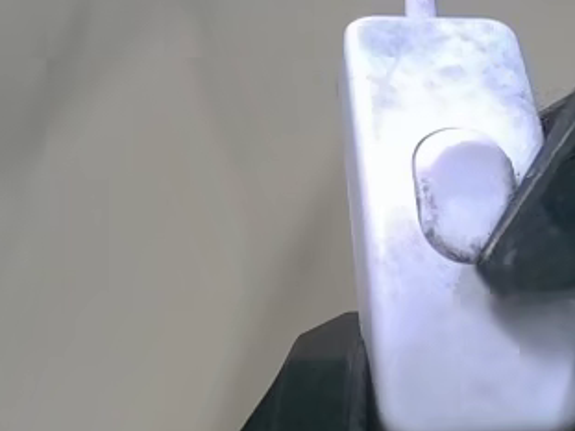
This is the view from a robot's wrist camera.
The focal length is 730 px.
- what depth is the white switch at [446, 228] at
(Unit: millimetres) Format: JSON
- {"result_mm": 86}
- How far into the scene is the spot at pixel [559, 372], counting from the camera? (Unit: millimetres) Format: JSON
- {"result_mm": 79}
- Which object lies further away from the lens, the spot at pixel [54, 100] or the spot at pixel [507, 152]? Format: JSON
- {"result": "spot at pixel [54, 100]"}
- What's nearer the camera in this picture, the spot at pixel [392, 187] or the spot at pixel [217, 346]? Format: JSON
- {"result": "spot at pixel [392, 187]"}
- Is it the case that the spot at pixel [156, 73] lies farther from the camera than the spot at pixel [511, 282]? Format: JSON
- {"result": true}
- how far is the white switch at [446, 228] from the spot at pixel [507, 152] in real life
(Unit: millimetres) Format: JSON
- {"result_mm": 14}
